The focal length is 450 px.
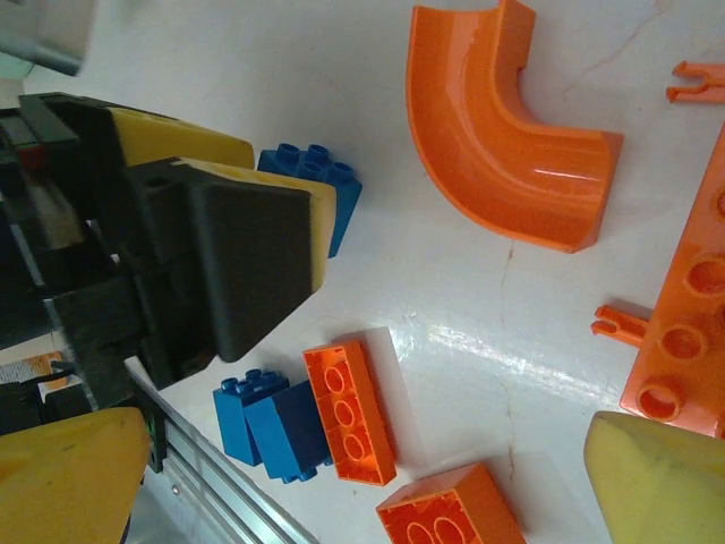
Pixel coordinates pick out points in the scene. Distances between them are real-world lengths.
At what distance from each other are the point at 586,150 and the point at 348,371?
0.133 meters

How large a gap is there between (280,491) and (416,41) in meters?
0.266

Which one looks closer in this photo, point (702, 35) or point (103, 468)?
point (103, 468)

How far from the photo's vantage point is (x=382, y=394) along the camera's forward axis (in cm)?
20.2

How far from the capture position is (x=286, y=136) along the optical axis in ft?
0.714

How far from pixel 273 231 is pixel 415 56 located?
71 millimetres

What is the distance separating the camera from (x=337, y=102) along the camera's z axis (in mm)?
190

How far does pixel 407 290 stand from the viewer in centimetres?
18.1

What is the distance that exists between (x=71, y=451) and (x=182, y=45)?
26.9 centimetres

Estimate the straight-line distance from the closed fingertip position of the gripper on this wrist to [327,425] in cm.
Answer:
12.6

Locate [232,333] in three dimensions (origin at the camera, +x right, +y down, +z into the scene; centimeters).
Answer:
(-3.8, 1.8, 13.3)

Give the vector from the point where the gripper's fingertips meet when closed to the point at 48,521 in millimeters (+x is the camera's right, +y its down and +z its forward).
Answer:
(-49, 4, -27)

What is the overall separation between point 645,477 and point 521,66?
11.2cm

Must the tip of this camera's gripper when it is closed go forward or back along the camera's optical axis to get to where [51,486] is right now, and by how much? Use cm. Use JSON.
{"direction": "back", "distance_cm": 2.7}

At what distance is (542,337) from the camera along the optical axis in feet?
0.476

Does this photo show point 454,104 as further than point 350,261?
No

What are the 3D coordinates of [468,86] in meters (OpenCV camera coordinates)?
(0.033, -0.056, 0.134)

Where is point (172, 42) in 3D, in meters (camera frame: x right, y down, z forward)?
(-0.119, -0.146, 0.280)

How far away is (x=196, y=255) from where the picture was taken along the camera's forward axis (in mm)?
120

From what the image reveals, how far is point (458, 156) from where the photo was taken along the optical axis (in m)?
0.141

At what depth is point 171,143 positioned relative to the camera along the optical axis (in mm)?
183

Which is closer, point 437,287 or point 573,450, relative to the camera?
point 573,450

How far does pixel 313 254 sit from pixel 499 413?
0.291ft

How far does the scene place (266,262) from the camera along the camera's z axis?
0.429 ft

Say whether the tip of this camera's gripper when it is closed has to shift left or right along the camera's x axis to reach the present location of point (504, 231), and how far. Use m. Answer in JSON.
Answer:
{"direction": "right", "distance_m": 0.041}

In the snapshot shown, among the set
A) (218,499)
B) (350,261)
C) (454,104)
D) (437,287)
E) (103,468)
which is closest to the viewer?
(103,468)

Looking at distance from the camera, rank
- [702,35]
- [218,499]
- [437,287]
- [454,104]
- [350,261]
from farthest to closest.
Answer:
[218,499], [350,261], [437,287], [454,104], [702,35]
